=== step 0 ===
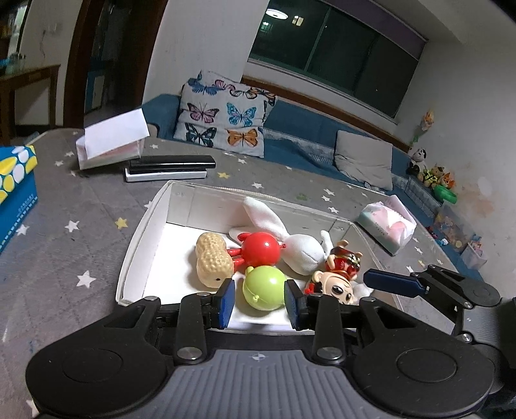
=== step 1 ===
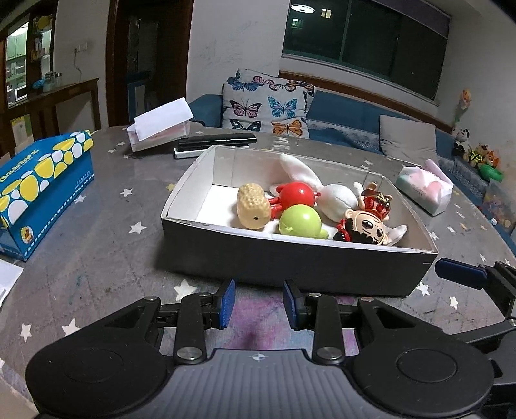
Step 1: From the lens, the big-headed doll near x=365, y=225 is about 10.0 in away.
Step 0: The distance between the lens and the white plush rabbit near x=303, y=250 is 11.8 in.
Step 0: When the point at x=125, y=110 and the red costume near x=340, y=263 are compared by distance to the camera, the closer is the red costume near x=340, y=263.
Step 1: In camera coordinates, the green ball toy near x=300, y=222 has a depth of 10.2 in.
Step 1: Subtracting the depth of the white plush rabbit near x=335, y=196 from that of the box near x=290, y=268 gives -3.7 in.
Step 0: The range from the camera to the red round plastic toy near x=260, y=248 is 11.1 in.
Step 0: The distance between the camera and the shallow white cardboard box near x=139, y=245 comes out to 7.7 in.
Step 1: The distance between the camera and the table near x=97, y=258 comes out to 9.3 in.
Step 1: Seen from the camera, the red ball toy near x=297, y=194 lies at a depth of 12.0 in.
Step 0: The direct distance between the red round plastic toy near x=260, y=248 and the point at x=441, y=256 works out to 24.1 in.
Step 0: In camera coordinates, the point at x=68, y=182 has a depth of 12.5 in.
